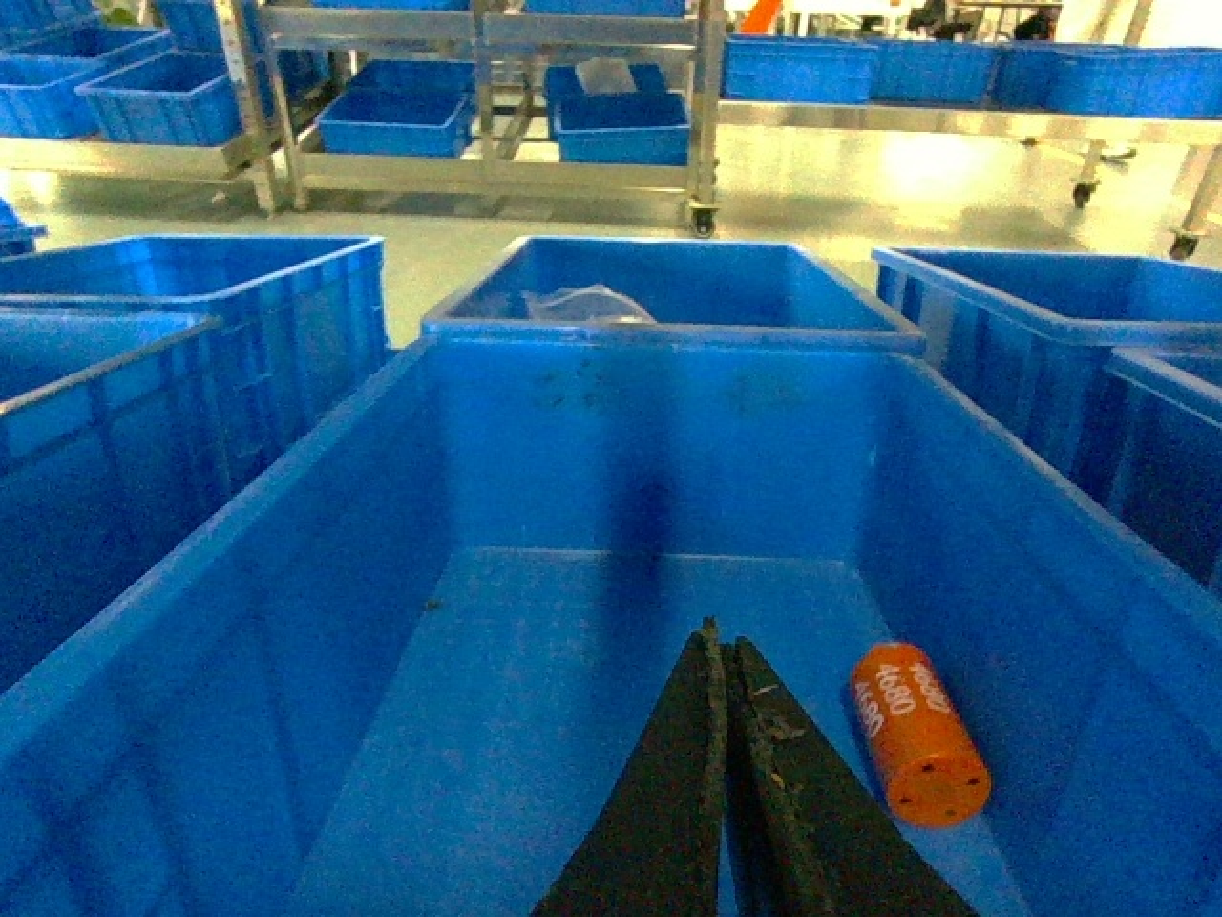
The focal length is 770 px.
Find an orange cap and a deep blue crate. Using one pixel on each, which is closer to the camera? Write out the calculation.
Orange cap: at (936, 778), depth ≈ 32.8 cm
Deep blue crate: at (294, 300), depth ≈ 70.3 cm
Compare the depths: 32.8 < 70.3
Closer: orange cap
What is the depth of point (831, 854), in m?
0.063
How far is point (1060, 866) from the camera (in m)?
0.286
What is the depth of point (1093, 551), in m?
0.272
